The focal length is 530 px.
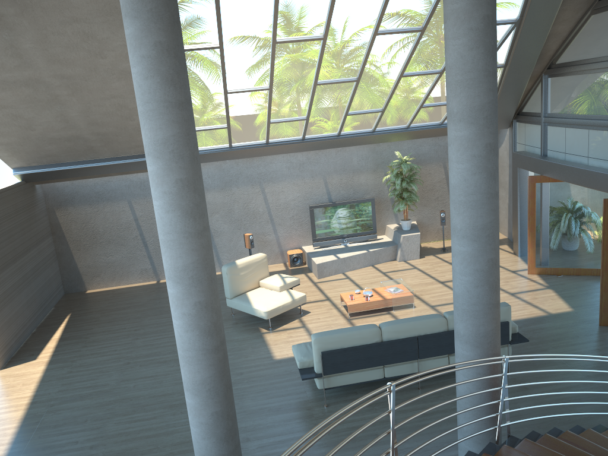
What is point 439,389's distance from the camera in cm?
356

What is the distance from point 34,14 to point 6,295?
5.00 m

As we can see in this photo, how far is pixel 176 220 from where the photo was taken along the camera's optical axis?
3756 mm

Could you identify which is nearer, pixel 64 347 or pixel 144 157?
pixel 64 347

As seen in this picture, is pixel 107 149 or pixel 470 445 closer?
pixel 470 445

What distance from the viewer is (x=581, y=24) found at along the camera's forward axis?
8561mm

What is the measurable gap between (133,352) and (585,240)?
844cm

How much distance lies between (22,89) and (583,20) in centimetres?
882

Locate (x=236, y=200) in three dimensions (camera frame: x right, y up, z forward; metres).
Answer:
(-1.58, 0.63, 12.35)

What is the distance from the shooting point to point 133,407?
7.05 meters

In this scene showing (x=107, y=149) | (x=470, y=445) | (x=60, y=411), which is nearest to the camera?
(x=470, y=445)

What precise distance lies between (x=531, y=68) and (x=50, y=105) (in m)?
8.33

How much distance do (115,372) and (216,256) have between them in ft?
15.7

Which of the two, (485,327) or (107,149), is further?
(107,149)

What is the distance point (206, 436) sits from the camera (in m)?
4.16

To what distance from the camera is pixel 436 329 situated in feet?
22.0

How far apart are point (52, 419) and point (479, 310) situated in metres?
5.75

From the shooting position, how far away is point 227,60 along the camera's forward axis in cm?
794

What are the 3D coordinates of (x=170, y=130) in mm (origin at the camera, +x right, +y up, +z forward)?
(-920, 671, 3620)

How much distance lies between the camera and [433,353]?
6.72 meters

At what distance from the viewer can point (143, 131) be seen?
3.68 m

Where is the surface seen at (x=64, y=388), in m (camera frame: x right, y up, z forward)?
(-3.54, -2.36, 7.77)

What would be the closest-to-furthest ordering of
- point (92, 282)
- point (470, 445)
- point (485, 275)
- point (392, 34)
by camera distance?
point (485, 275) < point (470, 445) < point (392, 34) < point (92, 282)
